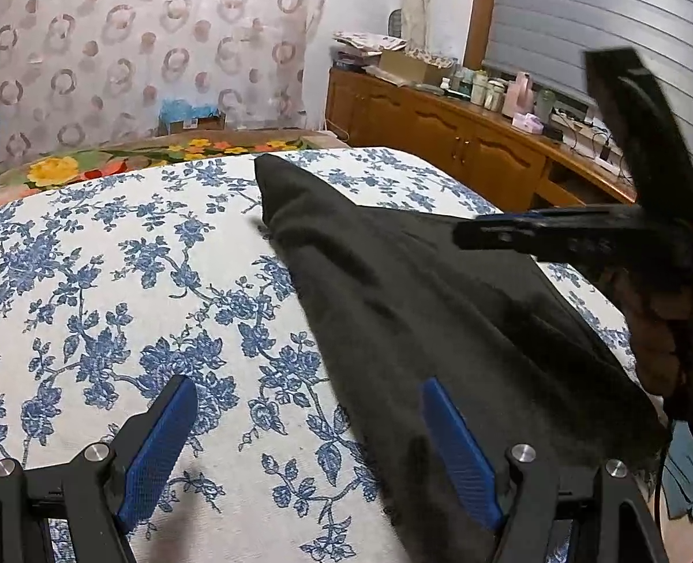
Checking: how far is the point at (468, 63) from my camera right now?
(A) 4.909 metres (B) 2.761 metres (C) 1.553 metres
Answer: (C) 1.553 metres
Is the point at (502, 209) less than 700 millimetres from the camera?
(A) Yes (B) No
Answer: (B) No
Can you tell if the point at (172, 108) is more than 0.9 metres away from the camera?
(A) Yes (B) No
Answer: (A) Yes
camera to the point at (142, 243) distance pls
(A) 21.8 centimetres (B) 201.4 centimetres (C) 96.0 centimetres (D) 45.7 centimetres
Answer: (A) 21.8 centimetres
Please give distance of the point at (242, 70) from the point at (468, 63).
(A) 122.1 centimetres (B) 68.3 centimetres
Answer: (A) 122.1 centimetres
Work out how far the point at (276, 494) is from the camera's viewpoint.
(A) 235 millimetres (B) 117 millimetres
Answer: (B) 117 millimetres
